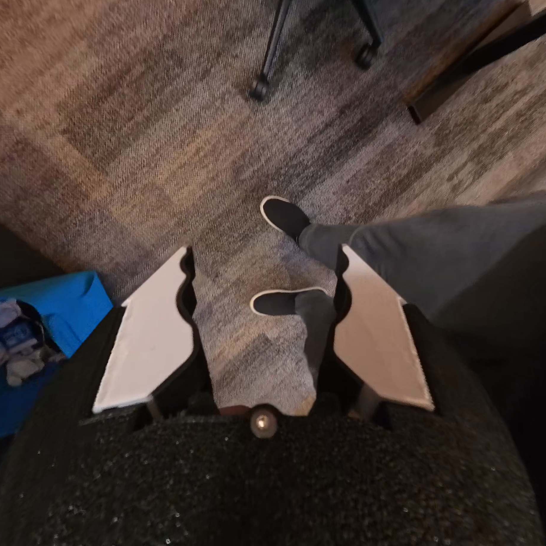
From the camera's point of view, is pixel [532, 285] more than 97 millimetres away? Reply YES or NO.
YES.
What's the camera's distance to pixel [153, 315]?
83 millimetres.
What depth would a depth sensor at the camera report for pixel [67, 51]?
654 millimetres.
Checking: how far is pixel [140, 237] from my camera right now?
819 millimetres.
For this image, determine the depth of pixel [169, 162].
779 millimetres.
What distance separates pixel [407, 206] from pixel [169, 162]?
939 millimetres.
